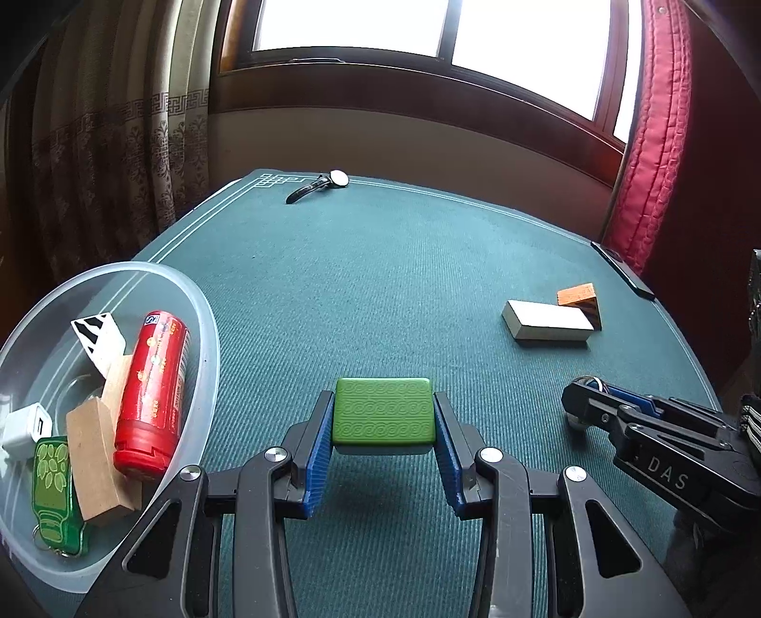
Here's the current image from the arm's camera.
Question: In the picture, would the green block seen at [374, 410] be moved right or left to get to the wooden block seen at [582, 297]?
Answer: right

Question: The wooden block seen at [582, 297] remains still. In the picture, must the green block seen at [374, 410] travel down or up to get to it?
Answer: up

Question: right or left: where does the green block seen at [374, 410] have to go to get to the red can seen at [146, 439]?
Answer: left

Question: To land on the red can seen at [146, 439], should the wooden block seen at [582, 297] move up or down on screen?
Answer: down

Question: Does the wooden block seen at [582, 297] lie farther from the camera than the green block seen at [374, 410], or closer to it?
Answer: farther

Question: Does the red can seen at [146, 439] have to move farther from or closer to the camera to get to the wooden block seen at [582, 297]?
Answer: farther

